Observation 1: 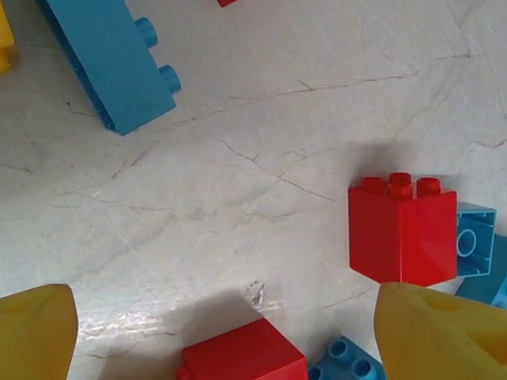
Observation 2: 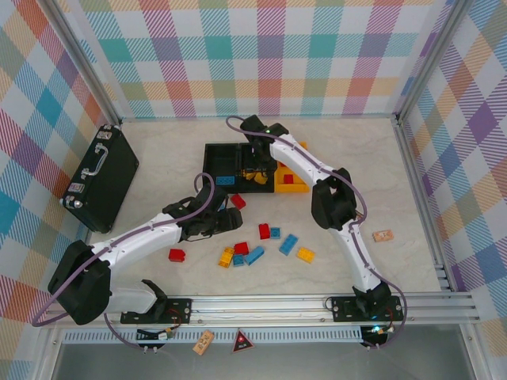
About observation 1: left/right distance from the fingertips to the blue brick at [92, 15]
Left 1.4 inches

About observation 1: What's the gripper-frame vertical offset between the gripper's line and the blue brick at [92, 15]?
Up 2.0 inches

